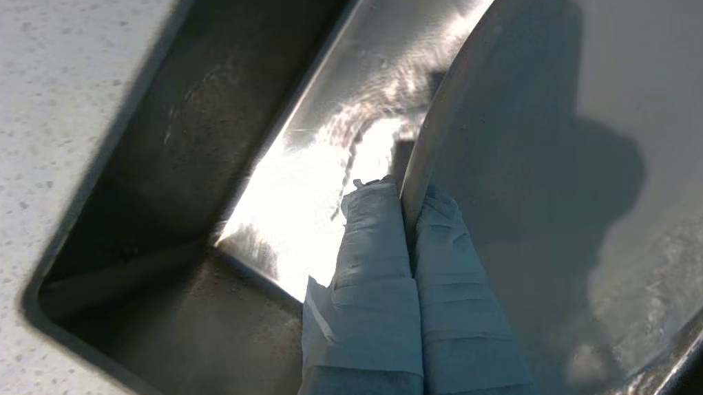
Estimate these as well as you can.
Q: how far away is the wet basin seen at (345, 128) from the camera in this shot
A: 42.5 cm
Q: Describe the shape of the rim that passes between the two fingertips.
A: It is a smooth, curved edge, like part of a large circle or oval.
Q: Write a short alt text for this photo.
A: Two wrapped gripper fingers pinch the rim of a large grey object over a metal sink beside a speckled countertop.
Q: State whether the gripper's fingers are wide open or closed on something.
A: Closed on something
